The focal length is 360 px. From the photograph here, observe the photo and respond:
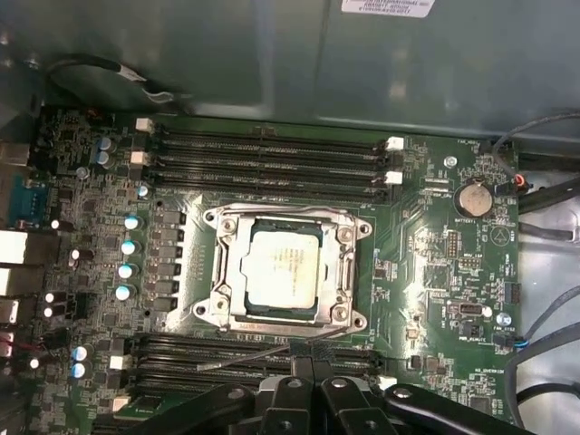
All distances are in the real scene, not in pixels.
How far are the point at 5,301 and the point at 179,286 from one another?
9.5 cm

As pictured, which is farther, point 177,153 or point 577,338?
point 177,153

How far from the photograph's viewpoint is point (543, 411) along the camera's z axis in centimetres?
22.3

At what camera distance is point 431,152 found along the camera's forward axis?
0.23 m

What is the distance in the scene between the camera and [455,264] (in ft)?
0.73

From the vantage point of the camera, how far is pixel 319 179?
0.22 metres

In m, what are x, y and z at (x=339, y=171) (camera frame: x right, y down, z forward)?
(0.031, -0.032, 0.225)

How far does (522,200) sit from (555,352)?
9.9 cm

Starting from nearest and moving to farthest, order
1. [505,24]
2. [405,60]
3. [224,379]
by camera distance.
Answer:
[505,24] < [405,60] < [224,379]

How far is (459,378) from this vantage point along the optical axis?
0.21 meters

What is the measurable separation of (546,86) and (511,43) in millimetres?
45

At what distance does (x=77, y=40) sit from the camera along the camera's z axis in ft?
0.53

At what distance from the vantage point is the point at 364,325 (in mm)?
215

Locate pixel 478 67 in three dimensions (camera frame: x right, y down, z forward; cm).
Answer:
(8.2, -6.7, 15.5)

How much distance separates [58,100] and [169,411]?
21.0 cm

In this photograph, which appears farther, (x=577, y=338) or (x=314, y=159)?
(x=314, y=159)

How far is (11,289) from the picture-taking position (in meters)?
0.19

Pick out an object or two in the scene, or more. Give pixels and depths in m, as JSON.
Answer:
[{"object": "motherboard", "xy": [435, 263], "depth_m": 0.221}]
